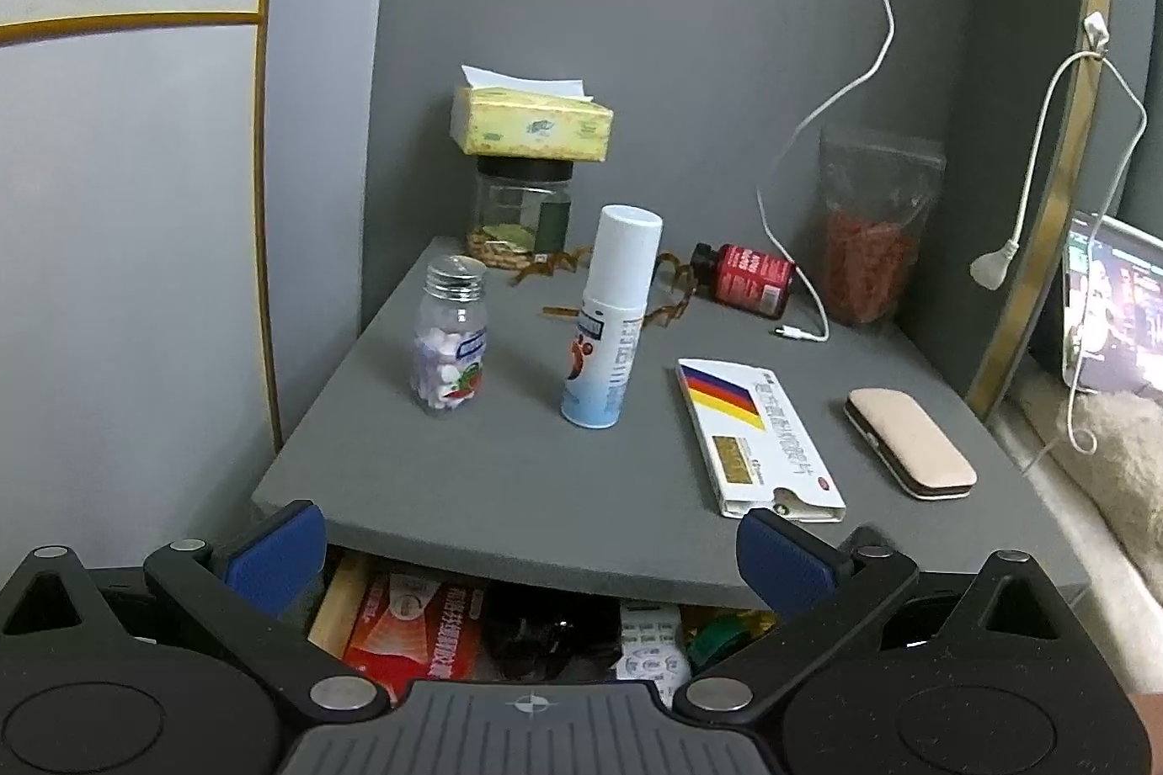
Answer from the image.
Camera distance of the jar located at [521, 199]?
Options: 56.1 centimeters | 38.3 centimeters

56.1 centimeters

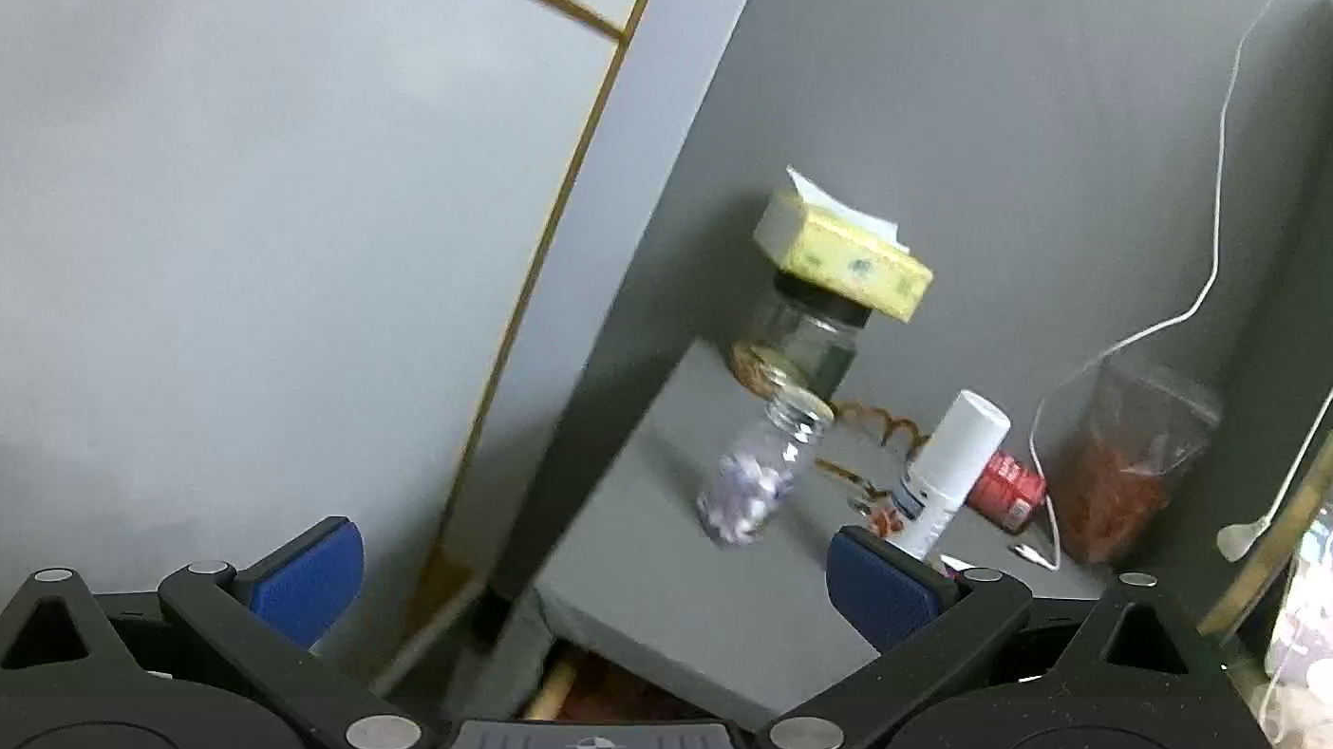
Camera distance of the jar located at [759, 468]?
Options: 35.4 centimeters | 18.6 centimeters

35.4 centimeters

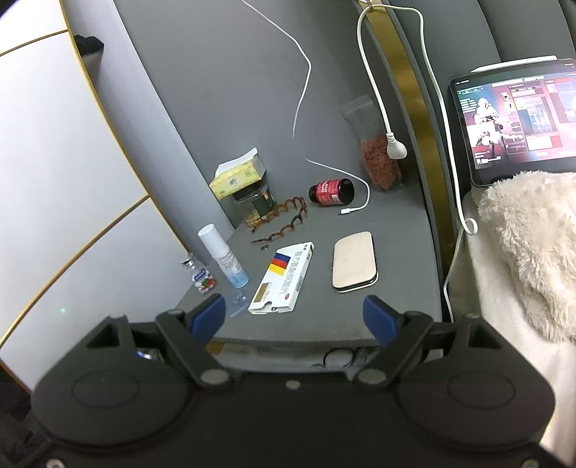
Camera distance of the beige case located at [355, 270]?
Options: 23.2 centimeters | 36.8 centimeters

36.8 centimeters

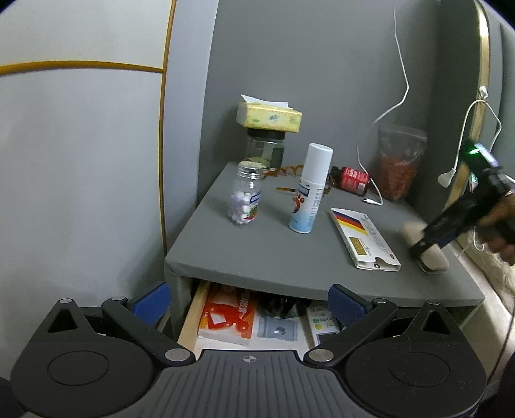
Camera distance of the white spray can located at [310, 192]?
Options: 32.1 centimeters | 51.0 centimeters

32.1 centimeters

